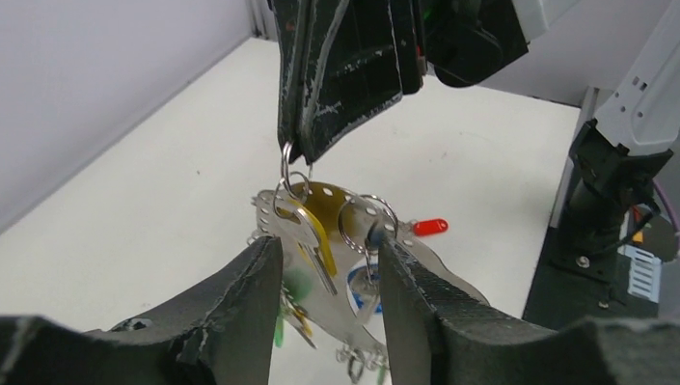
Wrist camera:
pixel (565, 243) depth (from camera)	0.53m.
farther one between pixel (446, 112) and pixel (339, 381)	Pixel (446, 112).
pixel (18, 265) depth	0.56m.
depth reading for pixel (123, 91)	0.74m.
direct distance pixel (565, 243)–pixel (407, 328)	0.51m.
